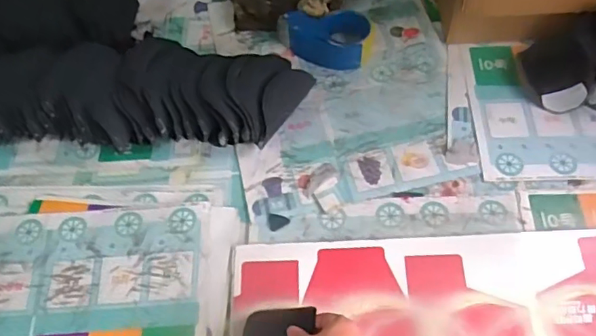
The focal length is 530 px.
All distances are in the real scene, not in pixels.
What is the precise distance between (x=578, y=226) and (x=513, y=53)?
13.43 inches

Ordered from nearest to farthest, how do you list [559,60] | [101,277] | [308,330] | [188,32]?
[308,330], [101,277], [559,60], [188,32]

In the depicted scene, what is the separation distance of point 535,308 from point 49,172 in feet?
2.492

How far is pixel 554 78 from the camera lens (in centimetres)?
87.0

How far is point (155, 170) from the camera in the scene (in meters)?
0.864

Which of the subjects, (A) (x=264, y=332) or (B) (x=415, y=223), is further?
(B) (x=415, y=223)

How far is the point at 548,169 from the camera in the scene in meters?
0.820

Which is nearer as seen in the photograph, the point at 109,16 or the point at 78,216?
the point at 78,216

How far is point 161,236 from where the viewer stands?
0.789 metres

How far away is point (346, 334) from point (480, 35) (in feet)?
2.007

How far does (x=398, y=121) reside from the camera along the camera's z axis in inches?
34.59

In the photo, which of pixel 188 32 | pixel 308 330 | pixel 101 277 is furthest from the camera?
pixel 188 32

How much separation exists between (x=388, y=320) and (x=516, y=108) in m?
0.426

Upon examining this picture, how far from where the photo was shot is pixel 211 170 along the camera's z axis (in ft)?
2.806

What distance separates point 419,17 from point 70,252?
0.735 metres

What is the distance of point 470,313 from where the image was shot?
697 mm

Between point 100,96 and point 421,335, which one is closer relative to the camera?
point 421,335

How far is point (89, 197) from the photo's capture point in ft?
2.776

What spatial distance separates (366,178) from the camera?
824 mm

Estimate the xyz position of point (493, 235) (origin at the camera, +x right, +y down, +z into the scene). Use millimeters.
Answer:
(283, 97, 766)

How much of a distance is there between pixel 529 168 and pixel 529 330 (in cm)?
25.7

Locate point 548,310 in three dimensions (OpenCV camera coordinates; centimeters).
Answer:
(33.5, 19.0, 70.5)

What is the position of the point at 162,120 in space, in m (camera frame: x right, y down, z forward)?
(-0.205, -0.072, 0.813)
